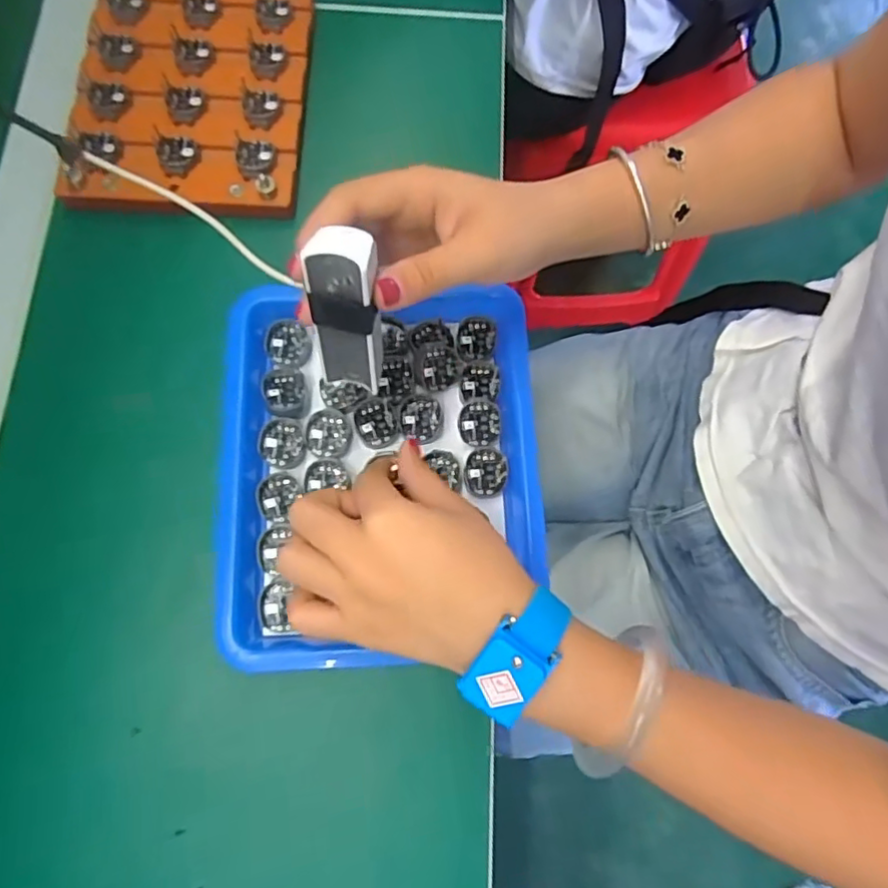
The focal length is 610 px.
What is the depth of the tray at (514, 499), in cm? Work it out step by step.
Opposite edges: (293, 289), (293, 671)
Real size ≈ 21.9 cm
Size in the image = 671 − 289 = 382 px
Depth = focal length × real size ÷ size in the image = 610 × 21.9 ÷ 382 = 35.0 cm
